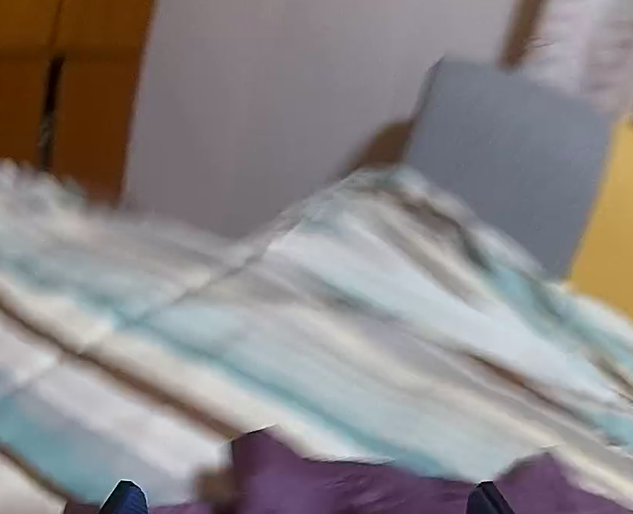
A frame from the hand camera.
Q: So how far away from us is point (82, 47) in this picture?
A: Approx. 116.4 centimeters
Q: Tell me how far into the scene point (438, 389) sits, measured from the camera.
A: Approx. 34.1 centimeters
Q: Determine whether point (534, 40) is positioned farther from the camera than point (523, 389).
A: Yes
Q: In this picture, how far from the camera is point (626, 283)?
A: Approx. 78.3 centimeters
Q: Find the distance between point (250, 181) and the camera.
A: Approx. 141.9 centimeters
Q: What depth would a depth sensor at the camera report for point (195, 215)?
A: Approx. 153.2 centimeters
